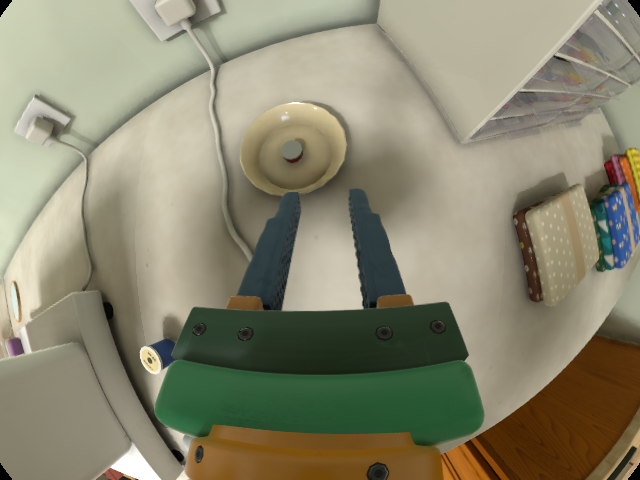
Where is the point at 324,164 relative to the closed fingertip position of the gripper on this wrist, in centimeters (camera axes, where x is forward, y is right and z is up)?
(5.3, 0.1, 4.5)

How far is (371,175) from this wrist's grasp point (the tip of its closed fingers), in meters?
0.078

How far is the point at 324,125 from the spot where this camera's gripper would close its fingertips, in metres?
0.097

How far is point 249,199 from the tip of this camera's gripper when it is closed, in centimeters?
9.3

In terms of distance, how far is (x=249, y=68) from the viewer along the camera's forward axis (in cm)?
24.0

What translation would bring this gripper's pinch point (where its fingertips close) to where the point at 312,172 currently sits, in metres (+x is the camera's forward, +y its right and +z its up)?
(0.053, -0.010, 0.037)

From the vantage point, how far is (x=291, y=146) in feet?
0.686

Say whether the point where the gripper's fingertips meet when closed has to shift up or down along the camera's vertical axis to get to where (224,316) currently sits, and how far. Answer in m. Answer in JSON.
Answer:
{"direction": "down", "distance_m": 0.051}

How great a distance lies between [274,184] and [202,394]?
200 millimetres

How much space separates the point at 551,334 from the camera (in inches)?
7.40

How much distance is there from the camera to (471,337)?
0.651 feet

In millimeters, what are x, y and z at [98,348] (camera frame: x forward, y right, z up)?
(179, -280, -137)

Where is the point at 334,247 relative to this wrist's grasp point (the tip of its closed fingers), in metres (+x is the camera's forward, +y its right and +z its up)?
(0.049, 0.010, -0.035)

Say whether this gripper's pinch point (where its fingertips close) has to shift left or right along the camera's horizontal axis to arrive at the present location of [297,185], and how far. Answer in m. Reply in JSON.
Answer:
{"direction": "left", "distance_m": 0.025}

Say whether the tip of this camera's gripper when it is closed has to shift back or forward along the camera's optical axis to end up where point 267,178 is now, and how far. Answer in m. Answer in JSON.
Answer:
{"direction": "forward", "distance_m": 0.055}

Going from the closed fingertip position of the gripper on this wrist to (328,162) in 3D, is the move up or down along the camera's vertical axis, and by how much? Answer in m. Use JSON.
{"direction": "up", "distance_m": 0.047}

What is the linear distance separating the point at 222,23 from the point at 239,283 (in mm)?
322

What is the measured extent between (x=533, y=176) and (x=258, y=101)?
14.09 inches

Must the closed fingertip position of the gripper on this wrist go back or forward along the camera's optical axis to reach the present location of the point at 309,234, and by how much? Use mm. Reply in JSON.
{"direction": "forward", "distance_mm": 51}

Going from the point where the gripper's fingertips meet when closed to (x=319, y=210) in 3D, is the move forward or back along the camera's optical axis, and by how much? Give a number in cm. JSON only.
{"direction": "forward", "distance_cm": 5.2}
